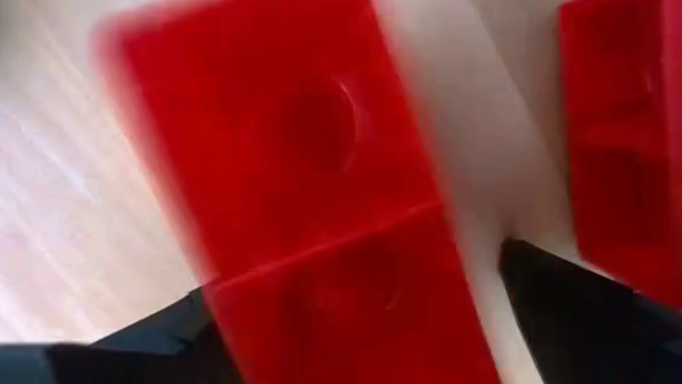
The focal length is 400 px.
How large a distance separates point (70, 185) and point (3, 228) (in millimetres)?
28

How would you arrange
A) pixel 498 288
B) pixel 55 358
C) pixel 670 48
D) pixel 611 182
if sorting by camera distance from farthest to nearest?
pixel 498 288 > pixel 611 182 > pixel 670 48 > pixel 55 358

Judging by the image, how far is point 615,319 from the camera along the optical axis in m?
0.06

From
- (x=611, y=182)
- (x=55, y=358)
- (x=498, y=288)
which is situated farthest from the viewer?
(x=498, y=288)

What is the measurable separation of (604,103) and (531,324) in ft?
0.17

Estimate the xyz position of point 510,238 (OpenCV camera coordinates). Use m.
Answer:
(0.046, 0.013, 0.105)

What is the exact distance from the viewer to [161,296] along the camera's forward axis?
4.83 inches

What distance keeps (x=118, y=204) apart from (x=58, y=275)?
33mm

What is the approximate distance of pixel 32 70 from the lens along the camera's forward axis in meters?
0.11

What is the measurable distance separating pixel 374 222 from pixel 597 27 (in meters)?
0.06

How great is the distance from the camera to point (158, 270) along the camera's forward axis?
12.1 cm

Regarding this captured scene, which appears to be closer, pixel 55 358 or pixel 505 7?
pixel 55 358

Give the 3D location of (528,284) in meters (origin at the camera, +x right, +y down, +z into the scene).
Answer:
(0.043, 0.021, 0.089)

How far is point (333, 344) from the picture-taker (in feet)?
0.27

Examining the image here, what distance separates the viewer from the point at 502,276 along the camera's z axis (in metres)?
0.11

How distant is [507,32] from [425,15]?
0.02 metres

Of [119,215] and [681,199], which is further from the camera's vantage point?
[119,215]

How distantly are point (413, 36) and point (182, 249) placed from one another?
3.45 inches

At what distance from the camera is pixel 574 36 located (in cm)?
8.7

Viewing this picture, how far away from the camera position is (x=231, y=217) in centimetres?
8.0

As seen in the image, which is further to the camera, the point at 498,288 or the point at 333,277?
the point at 498,288

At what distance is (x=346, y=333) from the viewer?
0.08 m

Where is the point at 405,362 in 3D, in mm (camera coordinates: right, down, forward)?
(14, 37, 85)
